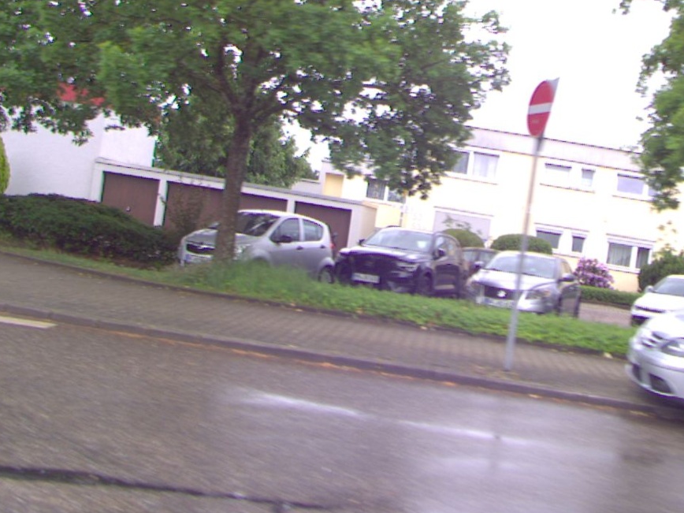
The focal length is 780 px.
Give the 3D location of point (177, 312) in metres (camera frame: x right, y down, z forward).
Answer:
(-1.85, 0.61, 9.41)

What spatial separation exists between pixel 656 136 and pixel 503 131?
2007 cm

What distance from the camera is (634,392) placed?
25.5 ft

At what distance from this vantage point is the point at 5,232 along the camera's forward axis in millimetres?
17760

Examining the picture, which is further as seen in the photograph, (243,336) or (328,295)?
(328,295)

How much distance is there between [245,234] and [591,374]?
8.22 meters

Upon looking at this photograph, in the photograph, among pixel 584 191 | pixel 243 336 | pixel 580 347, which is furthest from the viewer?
pixel 584 191

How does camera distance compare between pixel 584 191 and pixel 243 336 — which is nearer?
pixel 243 336

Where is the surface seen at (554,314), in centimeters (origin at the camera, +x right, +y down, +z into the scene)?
(333, 88, 1184)

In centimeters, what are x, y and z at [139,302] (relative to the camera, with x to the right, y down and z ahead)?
(-237, 52, 985)

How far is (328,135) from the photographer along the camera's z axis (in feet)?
45.4

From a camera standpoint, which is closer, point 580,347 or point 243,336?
point 243,336

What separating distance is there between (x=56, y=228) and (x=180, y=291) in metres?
6.39

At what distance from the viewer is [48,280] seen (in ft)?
35.6

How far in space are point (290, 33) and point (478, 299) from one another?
5248 mm

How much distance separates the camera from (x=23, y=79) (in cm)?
1109

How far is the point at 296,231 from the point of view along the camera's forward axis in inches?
650

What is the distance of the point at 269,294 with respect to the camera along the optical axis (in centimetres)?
1117

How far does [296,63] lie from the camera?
845 centimetres

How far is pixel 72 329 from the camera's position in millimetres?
8099

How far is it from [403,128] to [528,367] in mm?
6068

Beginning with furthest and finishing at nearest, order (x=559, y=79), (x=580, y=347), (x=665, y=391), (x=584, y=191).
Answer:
(x=584, y=191) → (x=580, y=347) → (x=559, y=79) → (x=665, y=391)

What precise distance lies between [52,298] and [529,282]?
308 inches
